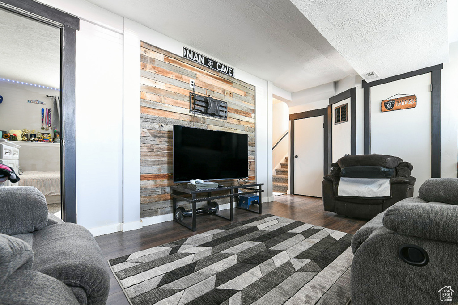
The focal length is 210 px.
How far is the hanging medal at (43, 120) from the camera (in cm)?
218.9
